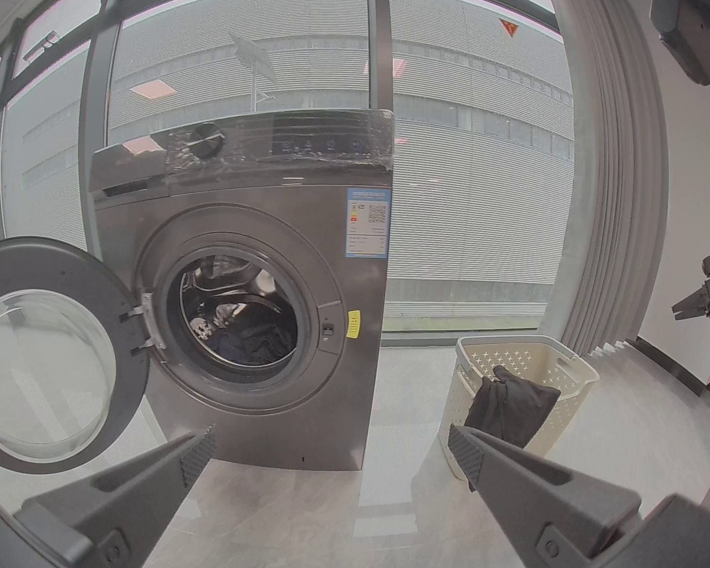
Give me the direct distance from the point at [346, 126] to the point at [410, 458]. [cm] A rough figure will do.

Around 84 centimeters.

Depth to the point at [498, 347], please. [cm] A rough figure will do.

Around 70 centimeters.

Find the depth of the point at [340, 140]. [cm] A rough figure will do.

Around 35 centimeters.

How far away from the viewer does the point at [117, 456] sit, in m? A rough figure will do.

Around 0.45 meters.

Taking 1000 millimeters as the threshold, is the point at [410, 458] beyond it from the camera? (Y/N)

N.

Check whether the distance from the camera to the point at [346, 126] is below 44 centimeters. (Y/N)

Y.

